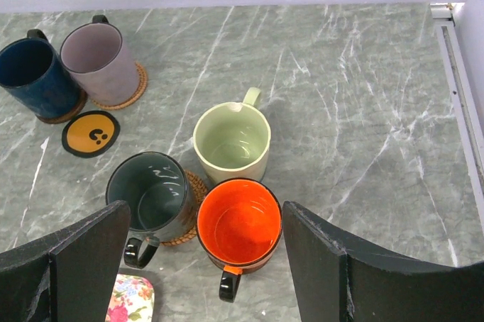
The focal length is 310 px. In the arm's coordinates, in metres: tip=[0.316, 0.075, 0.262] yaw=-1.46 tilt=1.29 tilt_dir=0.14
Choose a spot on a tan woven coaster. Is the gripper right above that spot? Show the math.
Tan woven coaster: at (136, 78)
Spot straight below the gripper: (237, 266)
Offset right in the image ~ -0.145 m
Offset up in the image ~ 0.274 m
Image right, in the arm's axes = (cos(yaw), sin(yaw)) = (cos(-1.46), sin(-1.46)) = (0.111, -0.994)
Image up, in the arm's axes = (-sin(yaw), cos(yaw)) = (0.994, 0.111)
Move = offset right * image right + offset up * image up = -0.145 * (0.111, -0.994) + 0.274 * (0.994, 0.111) = (0.256, 0.175) m
Goal = tip + move = (0.316, 0.075) + (0.256, 0.175) = (0.572, 0.250) m
Length of the move = sqrt(0.256**2 + 0.175**2) = 0.310 m
Lined up (within 0.02 m)? 0.310 >= 0.02, so no
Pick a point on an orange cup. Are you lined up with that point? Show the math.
Orange cup: at (238, 221)
Spot straight below the gripper: (237, 266)
Offset right in the image ~ 0.004 m
Offset up in the image ~ 0.052 m
Image right, in the arm's axes = (cos(yaw), sin(yaw)) = (cos(-1.46), sin(-1.46)) = (0.111, -0.994)
Image up, in the arm's axes = (-sin(yaw), cos(yaw)) = (0.994, 0.111)
Move = offset right * image right + offset up * image up = 0.004 * (0.111, -0.994) + 0.052 * (0.994, 0.111) = (0.052, 0.002) m
Goal = tip + move = (0.316, 0.075) + (0.052, 0.002) = (0.368, 0.077) m
Length of the move = sqrt(0.052**2 + 0.002**2) = 0.052 m
Lined up (within 0.02 m)? 0.052 >= 0.02, so no
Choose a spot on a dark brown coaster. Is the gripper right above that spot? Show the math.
Dark brown coaster: at (76, 109)
Spot straight below the gripper: (237, 266)
Offset right in the image ~ -0.248 m
Offset up in the image ~ 0.240 m
Image right, in the arm's axes = (cos(yaw), sin(yaw)) = (cos(-1.46), sin(-1.46)) = (0.111, -0.994)
Image up, in the arm's axes = (-sin(yaw), cos(yaw)) = (0.994, 0.111)
Move = offset right * image right + offset up * image up = -0.248 * (0.111, -0.994) + 0.240 * (0.994, 0.111) = (0.211, 0.273) m
Goal = tip + move = (0.316, 0.075) + (0.211, 0.273) = (0.527, 0.348) m
Length of the move = sqrt(0.211**2 + 0.273**2) = 0.345 m
Lined up (within 0.02 m)? 0.345 >= 0.02, so no
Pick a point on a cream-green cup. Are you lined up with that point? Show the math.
Cream-green cup: at (233, 142)
Spot straight below the gripper: (237, 266)
Offset right in the image ~ 0.000 m
Offset up in the image ~ 0.158 m
Image right, in the arm's axes = (cos(yaw), sin(yaw)) = (cos(-1.46), sin(-1.46)) = (0.111, -0.994)
Image up, in the arm's axes = (-sin(yaw), cos(yaw)) = (0.994, 0.111)
Move = offset right * image right + offset up * image up = 0.000 * (0.111, -0.994) + 0.158 * (0.994, 0.111) = (0.157, 0.018) m
Goal = tip + move = (0.316, 0.075) + (0.157, 0.018) = (0.473, 0.093) m
Length of the move = sqrt(0.157**2 + 0.018**2) = 0.158 m
Lined up (within 0.02 m)? 0.158 >= 0.02, so no
